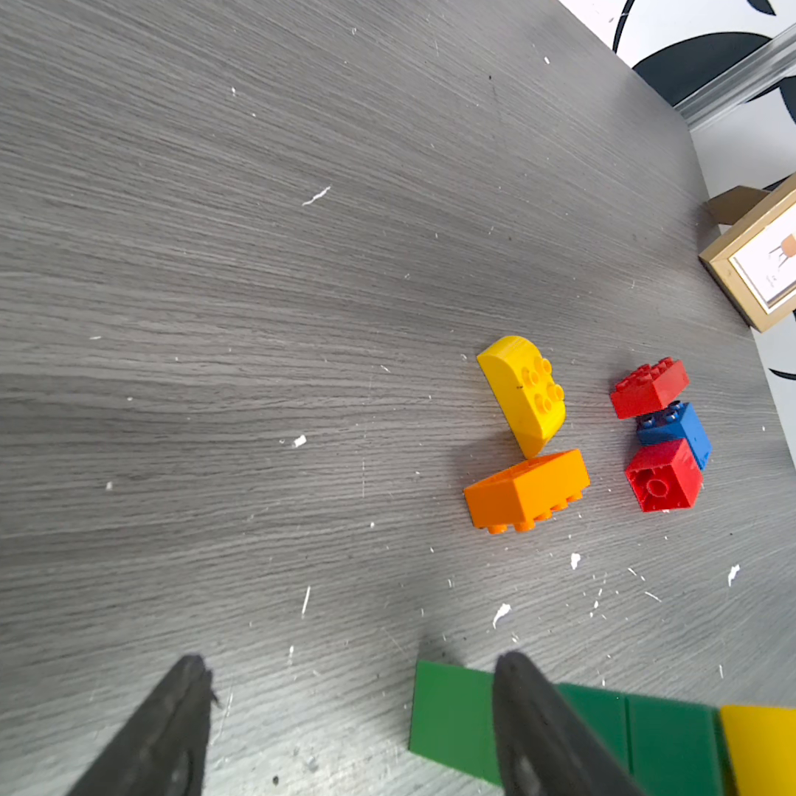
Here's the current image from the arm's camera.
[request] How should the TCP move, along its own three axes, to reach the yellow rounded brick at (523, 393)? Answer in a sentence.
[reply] Move 0.098 metres to the right, 0.028 metres down and 0.180 metres forward.
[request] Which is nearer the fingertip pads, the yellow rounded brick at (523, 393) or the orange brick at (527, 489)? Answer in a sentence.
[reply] Of the yellow rounded brick at (523, 393) and the orange brick at (527, 489), the one the claw is nearest to is the orange brick.
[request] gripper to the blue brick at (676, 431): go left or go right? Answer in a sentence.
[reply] Aligning the TCP with the blue brick at (676, 431) requires a shift to the right.
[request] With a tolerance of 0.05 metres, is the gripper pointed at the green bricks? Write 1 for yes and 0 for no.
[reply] 0
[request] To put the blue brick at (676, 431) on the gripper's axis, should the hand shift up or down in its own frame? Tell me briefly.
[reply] The gripper should go down.
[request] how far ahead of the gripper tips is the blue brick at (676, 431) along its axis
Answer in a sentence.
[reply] The approach depth from the fingertips to the blue brick at (676, 431) is about 0.249 metres.
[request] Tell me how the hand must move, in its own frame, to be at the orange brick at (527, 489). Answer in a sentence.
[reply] Go 0.085 metres to the right, 0.047 metres down and 0.125 metres forward.
